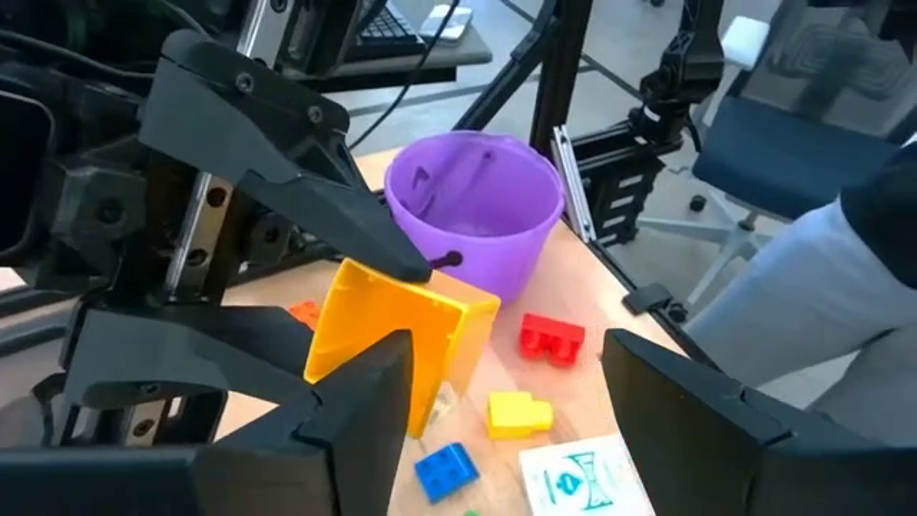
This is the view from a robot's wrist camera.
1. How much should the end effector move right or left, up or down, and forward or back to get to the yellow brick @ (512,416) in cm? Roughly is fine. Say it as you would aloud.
Right by three centimetres, down by twenty-one centimetres, forward by twenty-four centimetres
